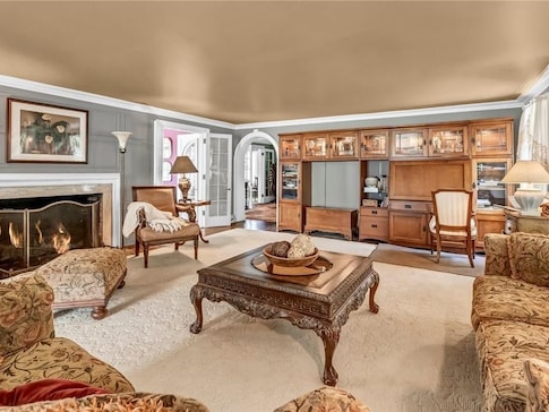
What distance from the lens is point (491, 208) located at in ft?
16.0

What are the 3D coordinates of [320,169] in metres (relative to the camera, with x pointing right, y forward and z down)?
(0.95, 6.73, -0.76)

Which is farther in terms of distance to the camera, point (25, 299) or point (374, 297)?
point (374, 297)

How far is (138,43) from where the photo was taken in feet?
9.52

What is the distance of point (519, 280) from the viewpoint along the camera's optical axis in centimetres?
216

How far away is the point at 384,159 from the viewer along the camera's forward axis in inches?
223

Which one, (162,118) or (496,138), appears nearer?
(496,138)

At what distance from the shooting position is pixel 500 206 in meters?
4.82

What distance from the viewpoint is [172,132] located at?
27.4 ft

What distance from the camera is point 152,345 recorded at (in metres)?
2.21

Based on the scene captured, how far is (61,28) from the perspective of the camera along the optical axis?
260cm

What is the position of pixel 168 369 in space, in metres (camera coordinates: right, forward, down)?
(-0.64, 1.94, 0.98)

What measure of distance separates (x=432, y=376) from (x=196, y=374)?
1.38m

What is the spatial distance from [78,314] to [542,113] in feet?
17.8

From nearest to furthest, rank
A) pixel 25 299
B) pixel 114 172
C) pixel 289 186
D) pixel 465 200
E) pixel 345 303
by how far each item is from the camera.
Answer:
pixel 25 299 → pixel 345 303 → pixel 465 200 → pixel 114 172 → pixel 289 186

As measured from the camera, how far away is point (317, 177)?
22.2ft

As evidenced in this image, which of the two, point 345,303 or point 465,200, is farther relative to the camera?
point 465,200

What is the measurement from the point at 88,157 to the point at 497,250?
5.12 meters

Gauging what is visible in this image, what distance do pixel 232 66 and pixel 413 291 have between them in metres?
3.01

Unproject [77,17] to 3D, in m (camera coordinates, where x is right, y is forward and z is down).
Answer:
(-1.49, 2.43, -1.42)

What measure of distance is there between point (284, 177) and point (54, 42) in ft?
14.8

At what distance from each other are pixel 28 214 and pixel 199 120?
3.56 meters

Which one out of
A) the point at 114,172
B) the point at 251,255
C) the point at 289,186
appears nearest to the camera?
the point at 251,255
